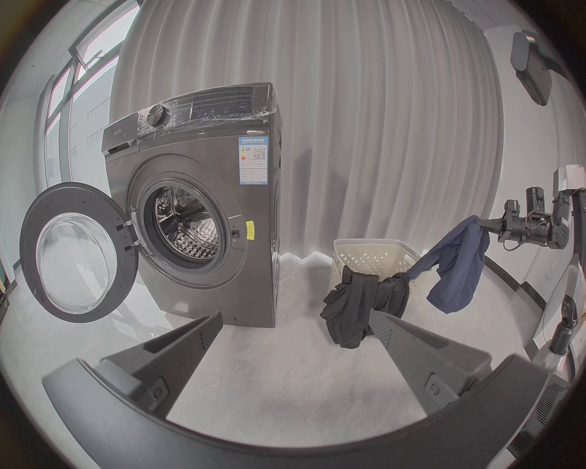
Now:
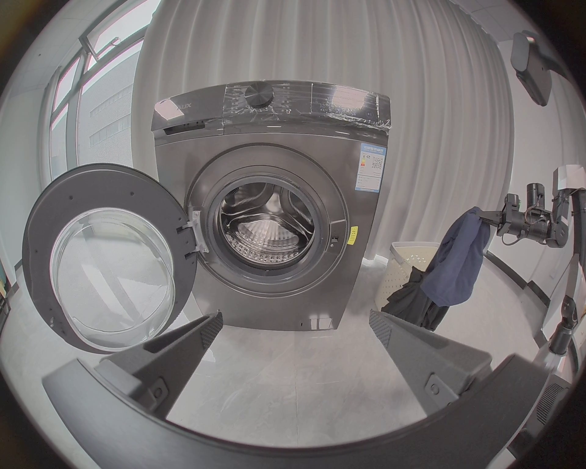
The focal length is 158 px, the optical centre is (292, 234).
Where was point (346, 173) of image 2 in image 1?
[229, 169]
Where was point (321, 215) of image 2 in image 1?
[219, 211]
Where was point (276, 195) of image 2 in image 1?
hidden
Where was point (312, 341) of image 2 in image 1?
[247, 337]
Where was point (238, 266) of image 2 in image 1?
[169, 259]
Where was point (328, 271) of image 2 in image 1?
[239, 266]
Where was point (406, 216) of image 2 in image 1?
[370, 212]
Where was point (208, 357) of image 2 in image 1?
hidden
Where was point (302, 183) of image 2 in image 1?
[197, 183]
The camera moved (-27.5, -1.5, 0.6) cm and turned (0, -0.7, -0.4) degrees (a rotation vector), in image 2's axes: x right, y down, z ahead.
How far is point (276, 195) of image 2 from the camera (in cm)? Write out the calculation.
Same point in image 1: hidden, so can't triangulate
Depth ≈ 67.8 cm
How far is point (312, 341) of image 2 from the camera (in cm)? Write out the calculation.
Same point in image 1: (247, 337)
Lens distortion: too large to triangulate
Depth ≈ 60.5 cm
